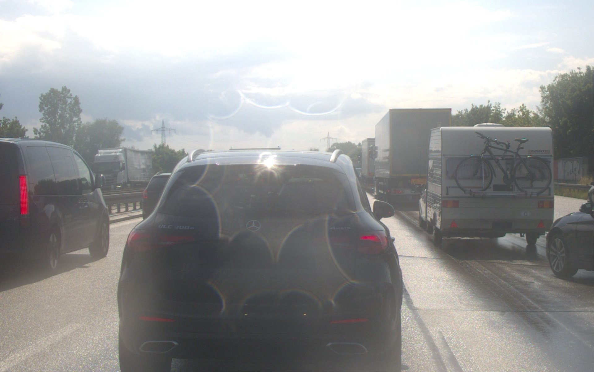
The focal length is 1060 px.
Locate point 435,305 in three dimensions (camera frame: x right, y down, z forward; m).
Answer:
(1.57, 1.37, 11.83)

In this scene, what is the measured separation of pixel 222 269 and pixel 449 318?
511 cm

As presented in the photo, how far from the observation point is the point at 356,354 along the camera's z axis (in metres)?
6.22

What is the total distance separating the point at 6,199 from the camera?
14.1 m

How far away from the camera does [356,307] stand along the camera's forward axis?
6203 mm

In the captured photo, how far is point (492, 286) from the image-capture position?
19851 millimetres

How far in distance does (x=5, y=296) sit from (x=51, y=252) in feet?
5.96

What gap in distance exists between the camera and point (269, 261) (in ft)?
20.7

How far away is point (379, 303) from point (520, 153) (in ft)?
46.9

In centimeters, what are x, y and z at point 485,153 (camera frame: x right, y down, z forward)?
(361, -54, 2006)

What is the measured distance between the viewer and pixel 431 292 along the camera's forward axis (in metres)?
13.4

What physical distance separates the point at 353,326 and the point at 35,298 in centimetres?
694

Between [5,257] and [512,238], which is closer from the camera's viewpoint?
[5,257]

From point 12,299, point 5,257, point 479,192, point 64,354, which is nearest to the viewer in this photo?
point 64,354

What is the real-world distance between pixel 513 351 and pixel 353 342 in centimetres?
311

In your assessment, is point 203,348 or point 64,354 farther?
point 64,354

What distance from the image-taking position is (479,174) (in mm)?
20041

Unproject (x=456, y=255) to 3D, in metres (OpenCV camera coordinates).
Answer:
(3.07, 1.37, 20.09)

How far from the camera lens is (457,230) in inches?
788

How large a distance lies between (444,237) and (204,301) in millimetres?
16007

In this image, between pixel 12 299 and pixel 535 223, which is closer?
pixel 12 299

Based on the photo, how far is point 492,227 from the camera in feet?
65.6

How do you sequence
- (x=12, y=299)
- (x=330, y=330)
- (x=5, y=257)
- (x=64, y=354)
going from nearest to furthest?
(x=330, y=330), (x=64, y=354), (x=12, y=299), (x=5, y=257)
